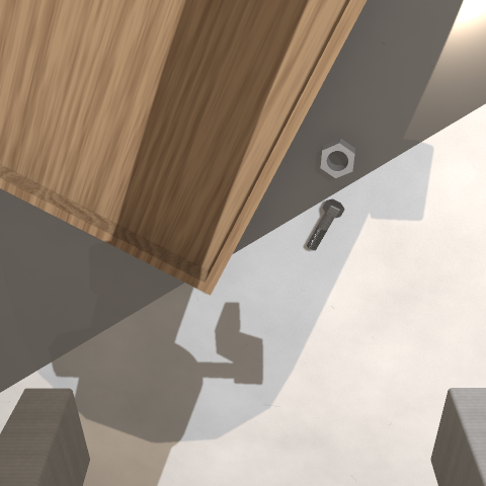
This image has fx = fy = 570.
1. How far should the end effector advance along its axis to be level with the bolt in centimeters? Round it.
About 20 cm.
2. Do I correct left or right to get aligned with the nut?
Right.
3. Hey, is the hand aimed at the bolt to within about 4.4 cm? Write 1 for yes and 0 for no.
0
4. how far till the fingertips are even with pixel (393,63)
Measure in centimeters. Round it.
About 20 cm.
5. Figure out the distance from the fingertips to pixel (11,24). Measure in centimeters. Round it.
About 27 cm.
